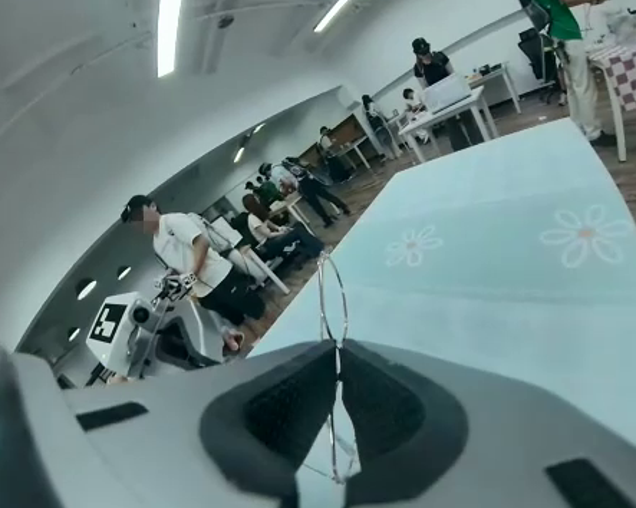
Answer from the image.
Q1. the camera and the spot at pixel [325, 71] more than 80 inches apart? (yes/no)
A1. yes

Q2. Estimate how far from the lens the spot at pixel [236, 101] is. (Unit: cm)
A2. 299.9 centimeters

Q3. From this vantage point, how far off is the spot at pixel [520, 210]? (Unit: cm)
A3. 32.1 centimeters

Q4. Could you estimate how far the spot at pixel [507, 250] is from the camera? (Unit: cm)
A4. 29.4 centimeters

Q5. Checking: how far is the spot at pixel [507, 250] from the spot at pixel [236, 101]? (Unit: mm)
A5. 4056 millimeters

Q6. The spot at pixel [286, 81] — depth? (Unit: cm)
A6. 339.4 centimeters

